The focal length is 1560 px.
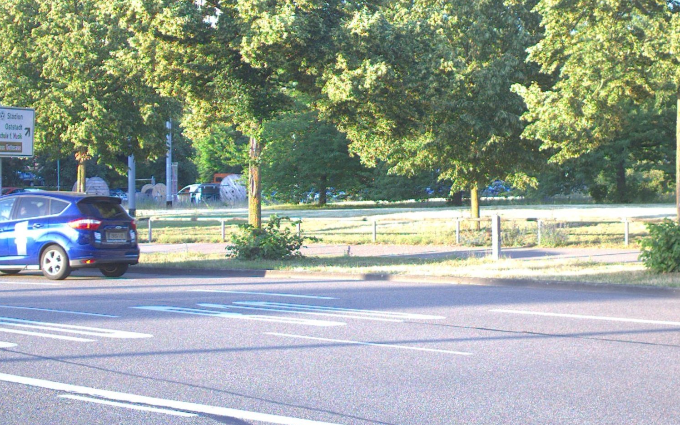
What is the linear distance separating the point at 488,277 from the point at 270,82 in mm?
8383

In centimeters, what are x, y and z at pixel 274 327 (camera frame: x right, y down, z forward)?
(-75, 131, 1785)

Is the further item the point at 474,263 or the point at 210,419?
the point at 474,263

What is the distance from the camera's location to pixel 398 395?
1175 centimetres

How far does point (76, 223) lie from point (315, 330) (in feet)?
37.7

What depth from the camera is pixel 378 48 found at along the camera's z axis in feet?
102

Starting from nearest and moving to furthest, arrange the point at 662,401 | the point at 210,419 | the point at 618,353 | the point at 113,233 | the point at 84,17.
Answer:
the point at 210,419
the point at 662,401
the point at 618,353
the point at 113,233
the point at 84,17

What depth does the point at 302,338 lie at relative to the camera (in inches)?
649

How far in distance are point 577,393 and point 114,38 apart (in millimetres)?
35735

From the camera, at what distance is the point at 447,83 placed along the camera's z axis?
3194cm

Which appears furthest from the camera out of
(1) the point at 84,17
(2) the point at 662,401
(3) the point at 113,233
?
(1) the point at 84,17

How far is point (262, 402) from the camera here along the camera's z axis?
11.4m

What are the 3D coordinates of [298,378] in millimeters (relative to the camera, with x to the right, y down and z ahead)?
(-343, 1365, 12909)

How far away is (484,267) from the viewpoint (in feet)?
99.0

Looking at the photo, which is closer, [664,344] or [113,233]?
[664,344]

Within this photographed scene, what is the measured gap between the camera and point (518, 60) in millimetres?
36905

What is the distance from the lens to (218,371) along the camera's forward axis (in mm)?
13283

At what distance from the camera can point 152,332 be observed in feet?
56.0

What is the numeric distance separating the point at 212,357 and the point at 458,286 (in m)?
11.5

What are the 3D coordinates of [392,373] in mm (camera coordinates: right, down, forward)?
(443, 1355, 13176)

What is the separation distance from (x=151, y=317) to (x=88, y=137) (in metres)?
26.1

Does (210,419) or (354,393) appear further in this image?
(354,393)

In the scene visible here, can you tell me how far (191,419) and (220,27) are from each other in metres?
21.6
